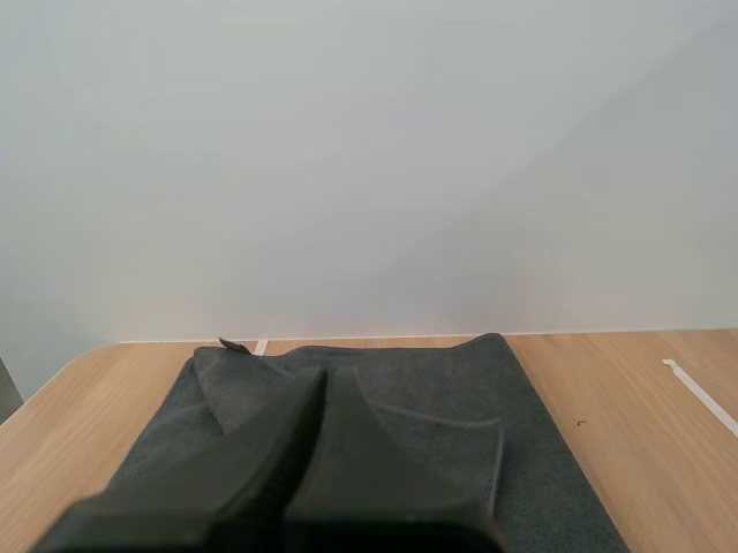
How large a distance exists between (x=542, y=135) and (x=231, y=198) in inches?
12.59

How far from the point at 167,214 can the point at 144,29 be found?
175 mm

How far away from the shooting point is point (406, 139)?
43.9 centimetres

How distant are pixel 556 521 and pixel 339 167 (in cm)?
35.2

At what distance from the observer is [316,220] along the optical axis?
475 mm

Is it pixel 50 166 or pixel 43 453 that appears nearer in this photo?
pixel 43 453

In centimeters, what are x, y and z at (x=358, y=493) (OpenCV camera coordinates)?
(-0.2, 2.9, 5.9)

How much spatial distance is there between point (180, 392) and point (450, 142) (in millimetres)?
363

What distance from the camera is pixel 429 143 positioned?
0.44 meters

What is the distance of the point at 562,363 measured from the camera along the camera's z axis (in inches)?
18.73

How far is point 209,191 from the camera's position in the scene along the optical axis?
462 millimetres

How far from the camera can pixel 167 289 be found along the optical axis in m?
0.51

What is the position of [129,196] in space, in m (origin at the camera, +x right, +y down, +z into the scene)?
(-0.257, -0.081, 0.464)

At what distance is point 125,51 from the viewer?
1.329ft

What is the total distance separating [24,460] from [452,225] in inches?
17.50

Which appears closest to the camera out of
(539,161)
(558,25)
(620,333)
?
(558,25)

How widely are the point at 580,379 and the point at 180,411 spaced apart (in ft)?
1.28

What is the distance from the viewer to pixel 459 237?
1.583ft

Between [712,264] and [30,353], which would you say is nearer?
[712,264]

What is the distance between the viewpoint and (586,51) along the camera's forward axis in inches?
15.91

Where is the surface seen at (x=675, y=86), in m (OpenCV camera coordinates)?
(0.280, -0.176, 0.417)

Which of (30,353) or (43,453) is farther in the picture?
(30,353)

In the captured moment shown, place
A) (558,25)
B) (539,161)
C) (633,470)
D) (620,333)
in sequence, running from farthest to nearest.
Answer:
(620,333) → (539,161) → (558,25) → (633,470)
